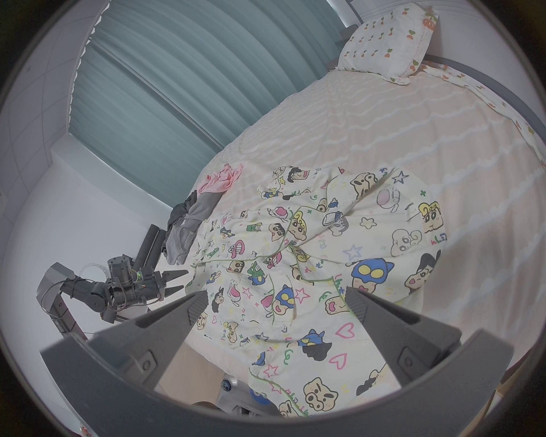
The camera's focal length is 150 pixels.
The surface at column 273, row 98 is how far from the surface at column 303, row 176? Answer in a sentence.
Answer: The straight-line distance between the surface at column 303, row 176 and the surface at column 273, row 98 is 129.8 centimeters.
The surface at column 208, row 111 is how far from the surface at column 281, row 101? Answer in a sentence.
Answer: The straight-line distance between the surface at column 281, row 101 and the surface at column 208, row 111 is 71.3 centimeters.
The surface at column 339, row 288 is how far from the surface at column 382, row 191? Answer in a sentence.
Answer: The straight-line distance between the surface at column 382, row 191 and the surface at column 339, row 288 is 15.0 centimeters.
What's the range from the camera to the surface at column 303, row 176? Answer in a sentence.
Answer: The surface at column 303, row 176 sits 29.0 centimeters from the camera.
So how far away from us is the surface at column 281, row 101 in this picture? Answer in a sentence.
Answer: The range from the camera to the surface at column 281, row 101 is 113.0 centimeters.
